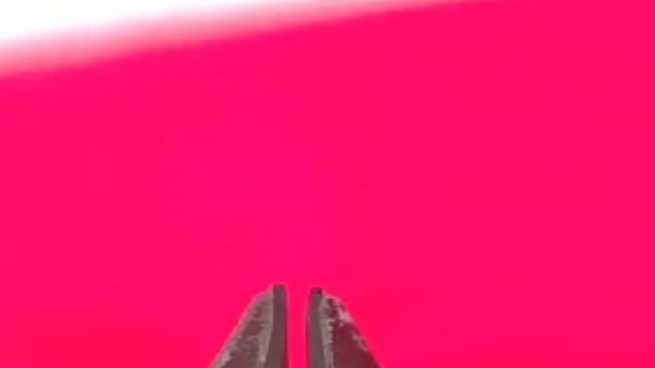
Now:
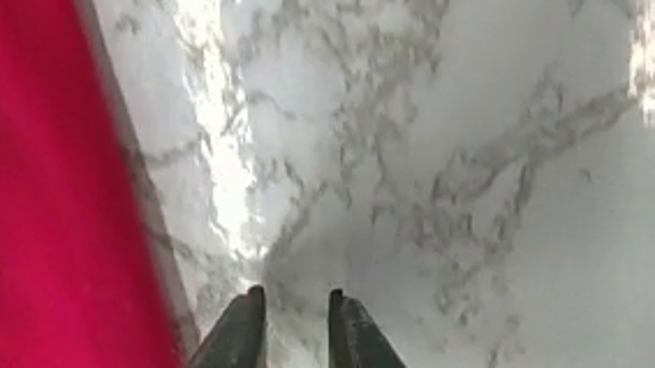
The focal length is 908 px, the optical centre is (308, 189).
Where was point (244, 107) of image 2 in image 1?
out of view
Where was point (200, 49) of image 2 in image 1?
out of view
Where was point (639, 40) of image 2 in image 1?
out of view
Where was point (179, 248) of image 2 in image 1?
out of view
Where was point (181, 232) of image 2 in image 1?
out of view
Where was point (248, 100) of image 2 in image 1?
out of view
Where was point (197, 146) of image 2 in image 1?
out of view
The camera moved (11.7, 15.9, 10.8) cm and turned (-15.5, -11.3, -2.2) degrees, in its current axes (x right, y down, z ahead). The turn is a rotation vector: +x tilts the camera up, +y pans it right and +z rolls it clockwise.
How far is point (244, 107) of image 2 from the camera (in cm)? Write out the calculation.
In image 1: out of view, so can't triangulate
Depth by eye: about 14.4 cm
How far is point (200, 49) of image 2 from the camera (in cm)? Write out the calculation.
In image 1: out of view, so can't triangulate
Depth by eye: about 14.2 cm
